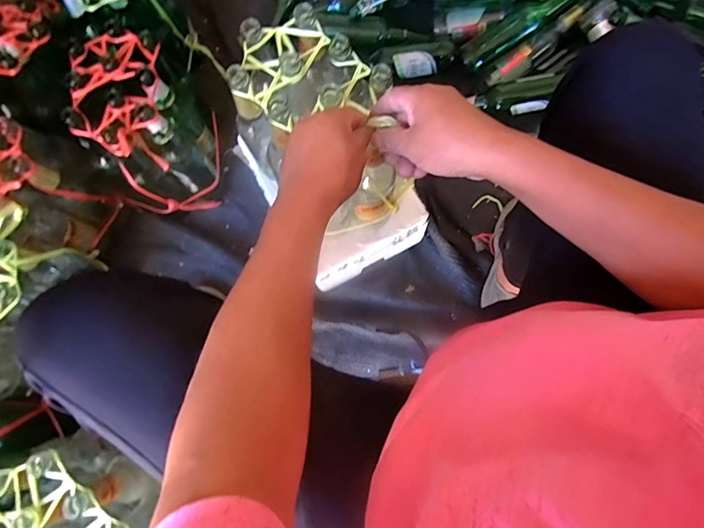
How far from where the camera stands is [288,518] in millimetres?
278

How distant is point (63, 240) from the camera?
775 mm

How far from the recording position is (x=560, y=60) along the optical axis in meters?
0.919

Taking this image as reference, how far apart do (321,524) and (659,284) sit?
334mm

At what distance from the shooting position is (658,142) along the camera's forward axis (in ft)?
1.454

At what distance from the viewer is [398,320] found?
828mm

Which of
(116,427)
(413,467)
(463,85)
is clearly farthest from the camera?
(463,85)

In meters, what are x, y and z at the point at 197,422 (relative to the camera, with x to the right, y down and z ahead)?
(-0.096, 0.099, 0.272)

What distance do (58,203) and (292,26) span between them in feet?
1.734

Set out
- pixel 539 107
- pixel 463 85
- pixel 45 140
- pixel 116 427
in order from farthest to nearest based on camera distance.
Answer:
1. pixel 463 85
2. pixel 539 107
3. pixel 45 140
4. pixel 116 427

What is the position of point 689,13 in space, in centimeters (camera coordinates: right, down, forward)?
(65.8, -48.9, 85.2)

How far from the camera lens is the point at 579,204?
35.8 centimetres

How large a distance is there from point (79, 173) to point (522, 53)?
89.8 centimetres

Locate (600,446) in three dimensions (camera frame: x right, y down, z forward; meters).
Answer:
(0.127, 0.093, 0.223)

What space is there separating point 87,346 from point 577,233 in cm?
40.5

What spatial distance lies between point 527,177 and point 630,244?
0.318 ft

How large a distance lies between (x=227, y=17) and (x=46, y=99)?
18.16 inches

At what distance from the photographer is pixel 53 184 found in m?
0.709

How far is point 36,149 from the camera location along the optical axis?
2.408ft

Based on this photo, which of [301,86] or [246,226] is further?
[246,226]

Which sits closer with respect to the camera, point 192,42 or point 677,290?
point 677,290

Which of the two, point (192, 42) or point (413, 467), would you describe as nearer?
point (413, 467)

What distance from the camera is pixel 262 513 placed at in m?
0.253
